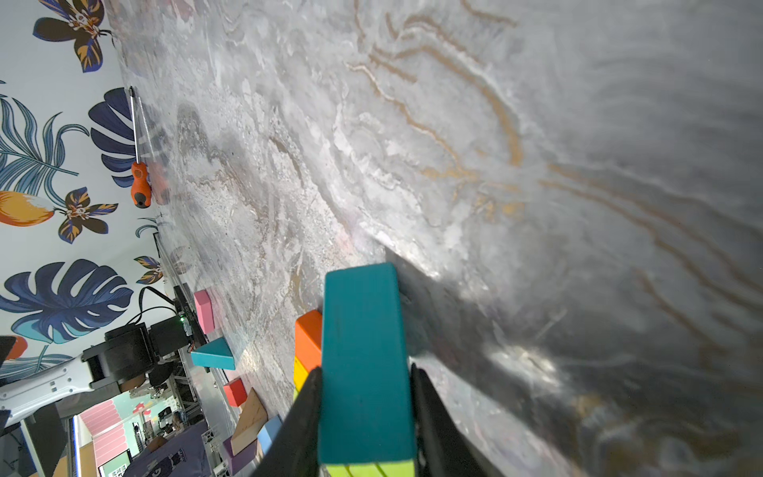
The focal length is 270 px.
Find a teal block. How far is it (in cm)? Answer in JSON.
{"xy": [366, 411], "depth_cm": 8.0}
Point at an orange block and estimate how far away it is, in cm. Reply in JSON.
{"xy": [308, 330], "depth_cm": 14.5}
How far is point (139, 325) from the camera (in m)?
0.496
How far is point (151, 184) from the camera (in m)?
0.521
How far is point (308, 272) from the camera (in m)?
0.155
